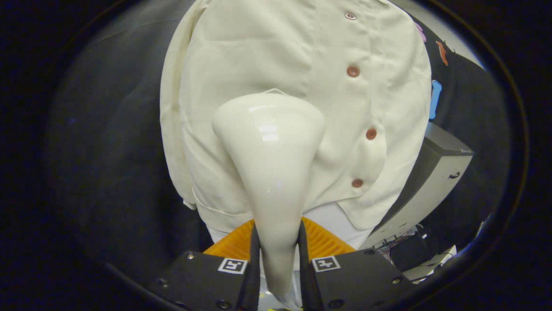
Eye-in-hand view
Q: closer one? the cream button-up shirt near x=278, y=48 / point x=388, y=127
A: The cream button-up shirt near x=278, y=48
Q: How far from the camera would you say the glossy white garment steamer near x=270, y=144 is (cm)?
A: Approximately 11.5 centimeters
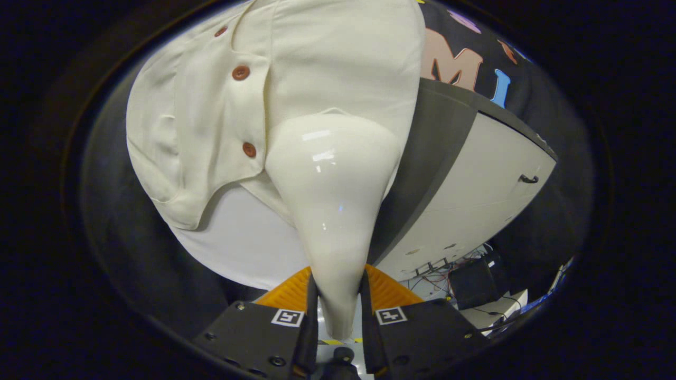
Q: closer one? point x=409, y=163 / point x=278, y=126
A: Point x=278, y=126
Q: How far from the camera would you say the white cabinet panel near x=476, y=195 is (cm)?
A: Approximately 17.6 centimeters
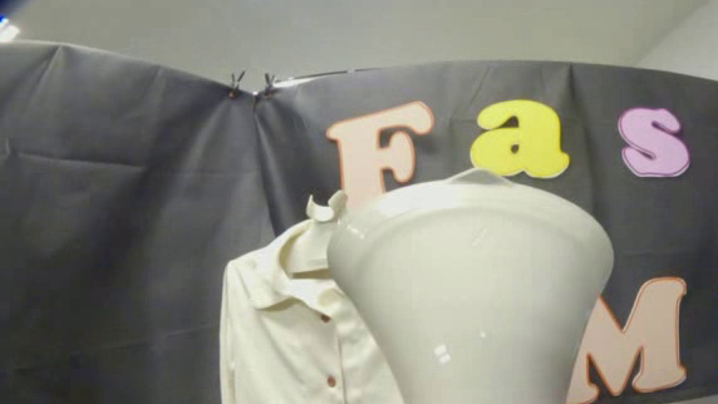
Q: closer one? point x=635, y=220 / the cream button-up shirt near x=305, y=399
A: The cream button-up shirt near x=305, y=399
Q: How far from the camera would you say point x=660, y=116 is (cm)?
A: Approximately 83.6 centimeters
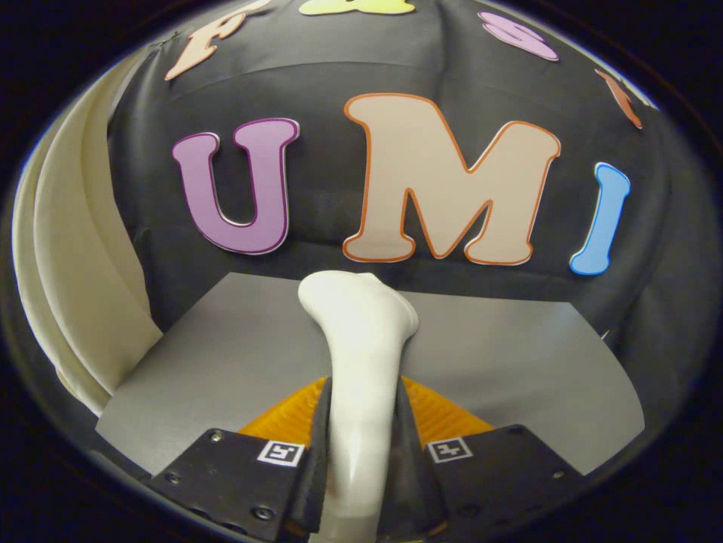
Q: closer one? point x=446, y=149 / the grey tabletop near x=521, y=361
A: The grey tabletop near x=521, y=361
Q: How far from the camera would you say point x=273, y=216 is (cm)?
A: Approximately 42.2 centimeters
